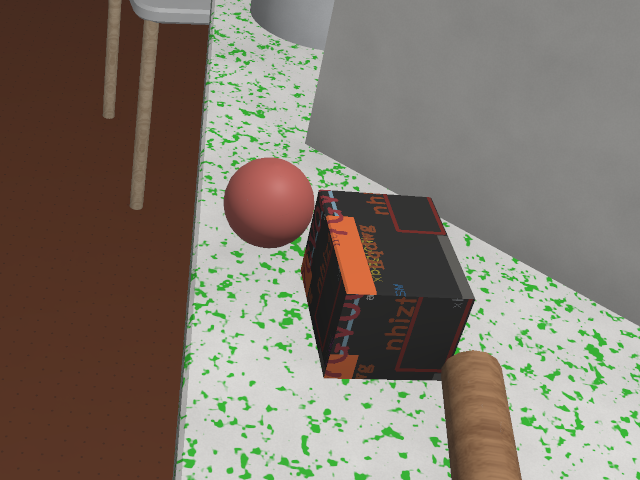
<question>Determine the additional camera distance of the ball @ <269, 202> over the box @ <383, 287>. Report lengths in centimetres.</question>
<answer>Around 5.6 cm deeper.</answer>
<question>How much more depth does point <30, 111> have than point <100, 406> (centimetres)?</question>
<answer>It's 68.0 cm deeper.</answer>
<question>What's the length of the vector from the box @ <383, 287> to the ball @ <269, 202> (centimetres)?</question>
<answer>~8.1 cm</answer>
<question>Depth reading at point <98, 58> (centimetres)?</question>
<answer>The depth is 243.5 cm.</answer>
<question>distance from camera to point <635, 312> (centimetres)?</question>
<answer>Maybe 43.6 cm.</answer>
